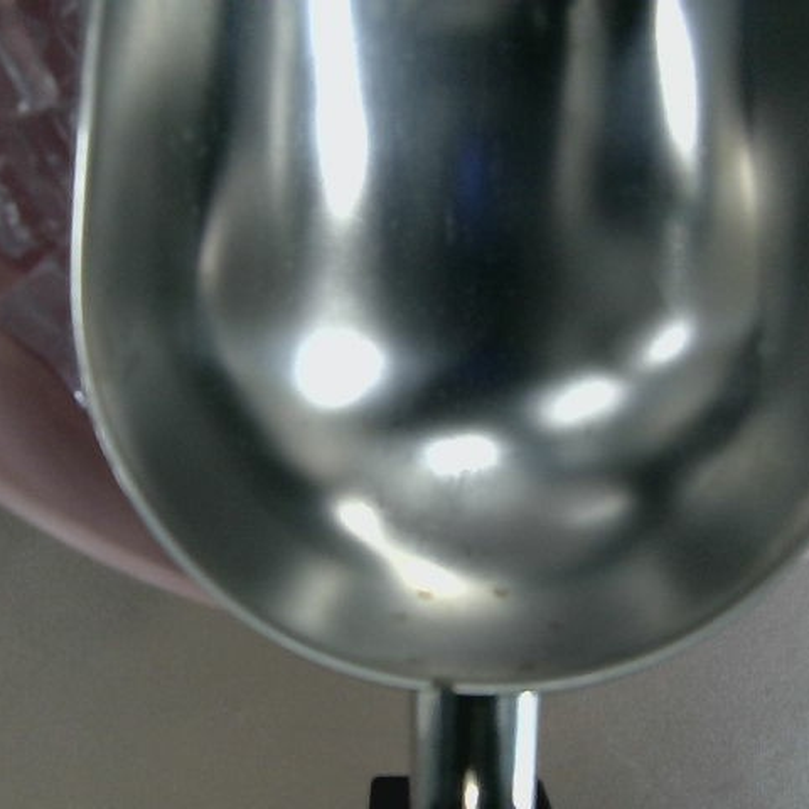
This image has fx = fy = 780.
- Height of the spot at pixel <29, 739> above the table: 0.000 m
